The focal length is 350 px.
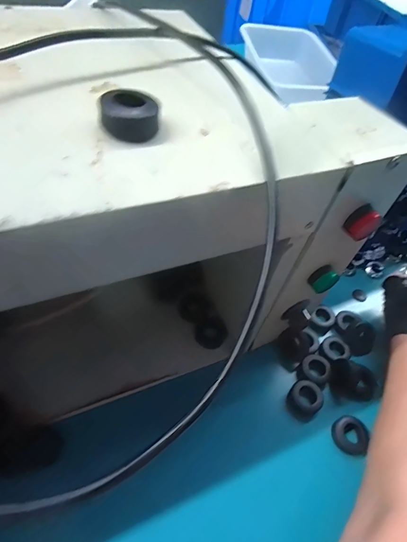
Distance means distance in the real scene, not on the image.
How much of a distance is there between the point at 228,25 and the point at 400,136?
4.887ft

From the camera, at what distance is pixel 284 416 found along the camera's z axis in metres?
0.410

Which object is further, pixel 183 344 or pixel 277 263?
pixel 183 344

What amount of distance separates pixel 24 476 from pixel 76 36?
0.384 metres

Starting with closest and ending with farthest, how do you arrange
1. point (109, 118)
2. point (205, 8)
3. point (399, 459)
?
point (109, 118) → point (399, 459) → point (205, 8)

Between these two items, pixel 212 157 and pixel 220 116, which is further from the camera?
pixel 220 116

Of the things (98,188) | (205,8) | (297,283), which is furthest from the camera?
(205,8)

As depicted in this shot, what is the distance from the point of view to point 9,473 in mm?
333

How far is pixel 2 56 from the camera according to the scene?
0.725 feet

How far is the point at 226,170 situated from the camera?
0.215m

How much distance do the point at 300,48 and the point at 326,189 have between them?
79.0 cm

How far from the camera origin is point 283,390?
428 mm

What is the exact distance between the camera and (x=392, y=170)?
259mm

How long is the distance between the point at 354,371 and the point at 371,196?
22.9 centimetres

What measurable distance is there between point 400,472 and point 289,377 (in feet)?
0.593

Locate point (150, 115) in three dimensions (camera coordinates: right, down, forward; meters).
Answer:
(-0.033, -0.096, 0.214)

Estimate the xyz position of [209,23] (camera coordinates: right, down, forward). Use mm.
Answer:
(10, -398, 557)

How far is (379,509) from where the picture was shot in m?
0.252

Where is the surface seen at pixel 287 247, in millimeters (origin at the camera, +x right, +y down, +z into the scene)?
(68, -19, 283)

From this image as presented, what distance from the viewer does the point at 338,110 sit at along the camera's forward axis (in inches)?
11.22

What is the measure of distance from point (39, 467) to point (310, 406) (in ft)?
0.965

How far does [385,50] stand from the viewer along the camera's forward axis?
36.8 centimetres

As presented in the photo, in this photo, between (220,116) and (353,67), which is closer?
(220,116)
